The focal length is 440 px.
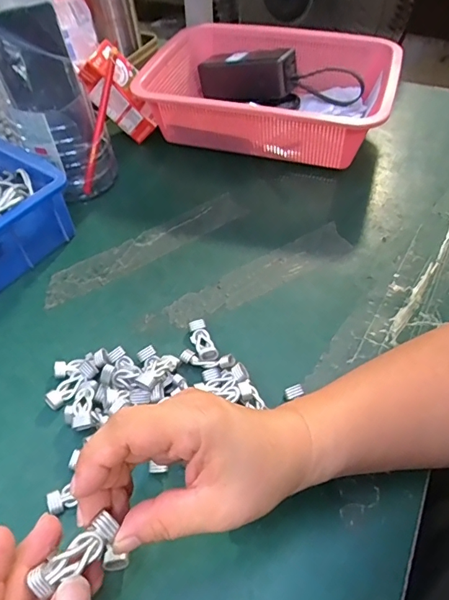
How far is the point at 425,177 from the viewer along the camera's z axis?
51.1 centimetres

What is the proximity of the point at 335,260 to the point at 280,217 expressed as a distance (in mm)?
85

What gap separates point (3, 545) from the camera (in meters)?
0.200

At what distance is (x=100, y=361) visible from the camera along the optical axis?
0.365 m

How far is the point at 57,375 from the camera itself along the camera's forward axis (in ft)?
1.182

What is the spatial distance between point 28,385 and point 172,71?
0.442 metres

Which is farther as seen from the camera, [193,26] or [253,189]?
[193,26]

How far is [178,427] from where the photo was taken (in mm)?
205

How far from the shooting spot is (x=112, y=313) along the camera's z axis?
0.407 m

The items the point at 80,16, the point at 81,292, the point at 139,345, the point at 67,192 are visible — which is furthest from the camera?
the point at 80,16

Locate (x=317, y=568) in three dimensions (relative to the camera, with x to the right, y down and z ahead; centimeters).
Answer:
(5.8, 16.8, 27.5)

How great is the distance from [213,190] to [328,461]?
1.185ft

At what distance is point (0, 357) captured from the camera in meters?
0.386

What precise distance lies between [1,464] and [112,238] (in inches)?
9.56

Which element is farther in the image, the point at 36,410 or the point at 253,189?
the point at 253,189

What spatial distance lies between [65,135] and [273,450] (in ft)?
1.291

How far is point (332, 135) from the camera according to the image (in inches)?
18.59

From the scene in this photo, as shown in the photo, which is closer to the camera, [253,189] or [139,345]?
[139,345]

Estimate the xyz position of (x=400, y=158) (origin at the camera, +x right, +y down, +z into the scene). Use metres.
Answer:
(0.215, -0.173, 0.535)

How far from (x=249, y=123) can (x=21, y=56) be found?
24.3 cm

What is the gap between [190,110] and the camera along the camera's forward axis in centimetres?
51.2

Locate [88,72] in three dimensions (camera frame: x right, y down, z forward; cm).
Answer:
(-16.0, -26.9, 51.9)

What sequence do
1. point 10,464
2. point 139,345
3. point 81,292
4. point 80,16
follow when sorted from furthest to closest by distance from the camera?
point 80,16, point 81,292, point 139,345, point 10,464
